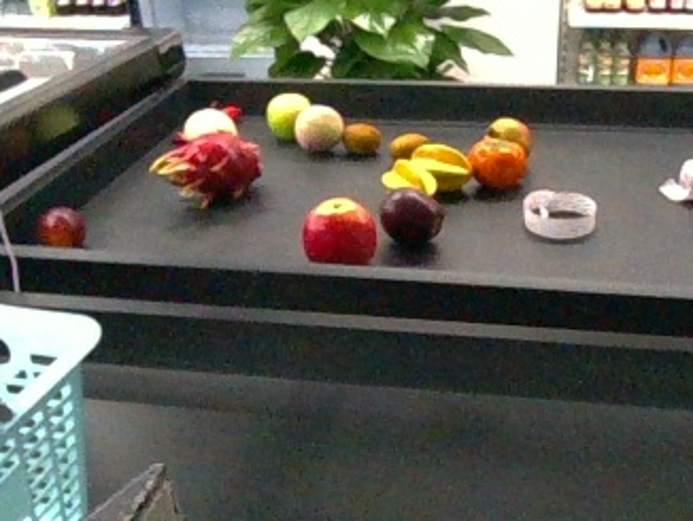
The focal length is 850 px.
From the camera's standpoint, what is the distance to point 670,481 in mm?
703

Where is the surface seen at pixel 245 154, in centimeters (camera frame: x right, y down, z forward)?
(-15.1, -16.1, 131.9)

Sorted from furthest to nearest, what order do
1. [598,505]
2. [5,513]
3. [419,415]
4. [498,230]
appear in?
[498,230] → [419,415] → [598,505] → [5,513]

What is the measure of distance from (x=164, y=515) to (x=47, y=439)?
0.525 metres

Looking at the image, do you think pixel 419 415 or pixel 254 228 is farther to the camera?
pixel 254 228

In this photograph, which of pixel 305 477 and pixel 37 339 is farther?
pixel 305 477

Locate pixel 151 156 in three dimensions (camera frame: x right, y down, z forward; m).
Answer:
(-0.333, -0.179, 1.516)

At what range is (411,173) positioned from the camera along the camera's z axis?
49.76 inches

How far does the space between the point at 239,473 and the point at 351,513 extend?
120 millimetres

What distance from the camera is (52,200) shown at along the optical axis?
4.145ft

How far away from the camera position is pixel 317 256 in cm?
109.7

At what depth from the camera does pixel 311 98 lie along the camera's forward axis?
5.417 feet

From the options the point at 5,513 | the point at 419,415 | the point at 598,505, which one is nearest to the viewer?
the point at 5,513

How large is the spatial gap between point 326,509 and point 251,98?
1114 millimetres

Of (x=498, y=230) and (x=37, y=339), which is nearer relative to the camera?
(x=37, y=339)

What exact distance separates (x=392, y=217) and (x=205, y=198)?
0.313m

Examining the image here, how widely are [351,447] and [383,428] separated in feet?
0.128

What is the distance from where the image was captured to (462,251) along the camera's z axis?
1.115 m

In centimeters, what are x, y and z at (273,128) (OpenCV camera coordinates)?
(-13.0, -23.7, 156.5)

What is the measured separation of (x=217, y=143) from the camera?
51.26 inches

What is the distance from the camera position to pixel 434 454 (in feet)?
2.517

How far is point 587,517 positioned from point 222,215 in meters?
0.763

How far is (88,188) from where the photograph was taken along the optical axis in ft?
4.455
